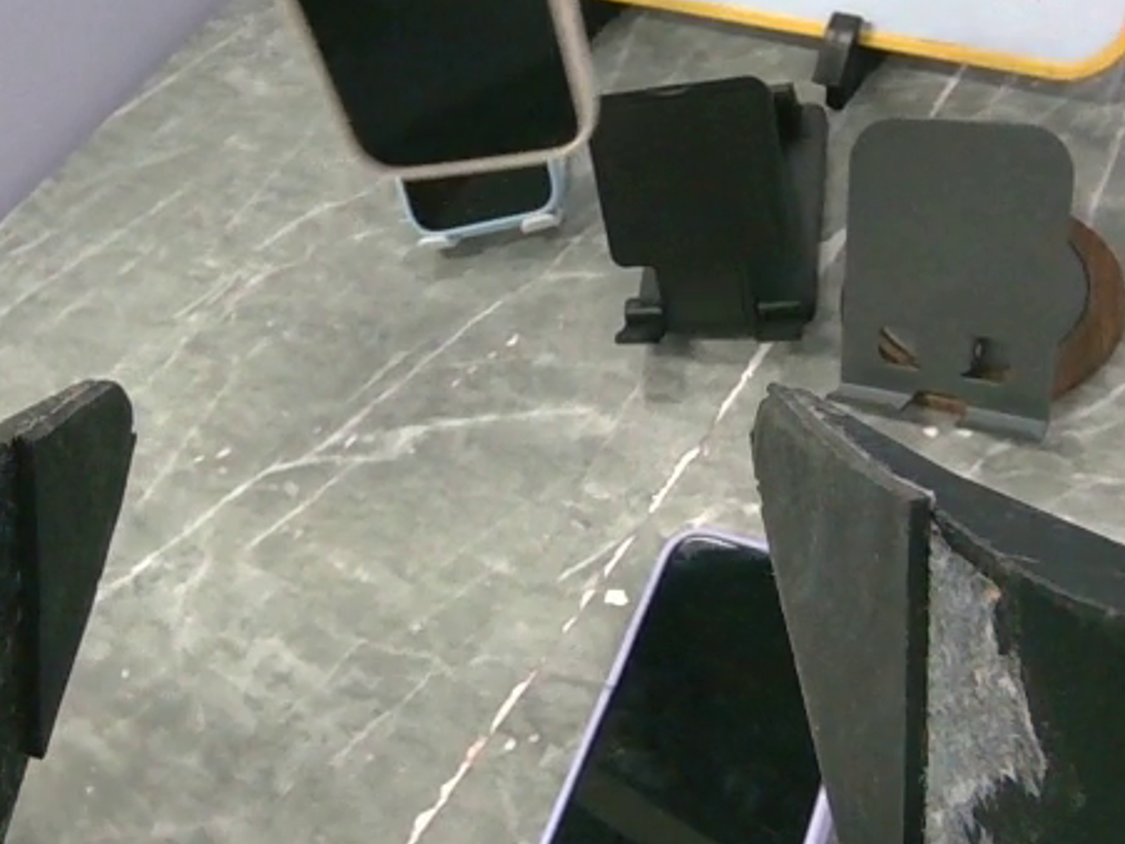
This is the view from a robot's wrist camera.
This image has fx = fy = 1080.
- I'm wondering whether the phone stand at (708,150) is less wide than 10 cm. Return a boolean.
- True
